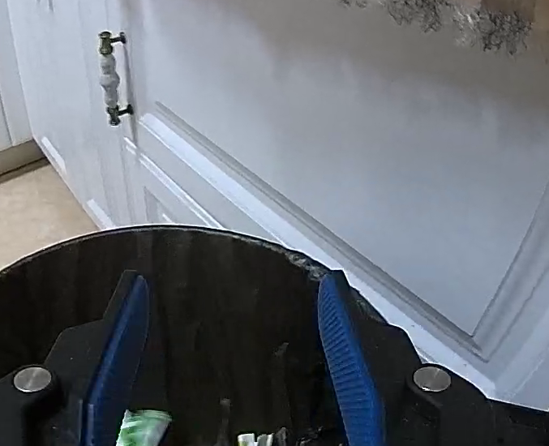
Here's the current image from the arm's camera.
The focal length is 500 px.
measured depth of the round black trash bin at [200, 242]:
31 cm
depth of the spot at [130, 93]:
55 cm
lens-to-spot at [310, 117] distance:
34 cm
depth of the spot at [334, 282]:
12 cm
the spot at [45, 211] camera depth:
109 cm
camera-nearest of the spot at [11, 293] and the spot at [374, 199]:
the spot at [11, 293]
